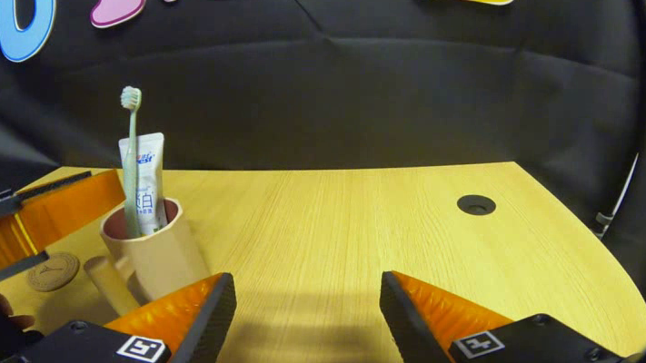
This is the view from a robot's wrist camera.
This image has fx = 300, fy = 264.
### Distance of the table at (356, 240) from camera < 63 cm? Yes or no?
yes

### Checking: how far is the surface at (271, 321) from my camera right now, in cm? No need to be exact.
~21 cm

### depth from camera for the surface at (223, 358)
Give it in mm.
~169 mm

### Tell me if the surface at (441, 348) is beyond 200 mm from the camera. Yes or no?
no

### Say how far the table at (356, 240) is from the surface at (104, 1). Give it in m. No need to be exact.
~0.54 m

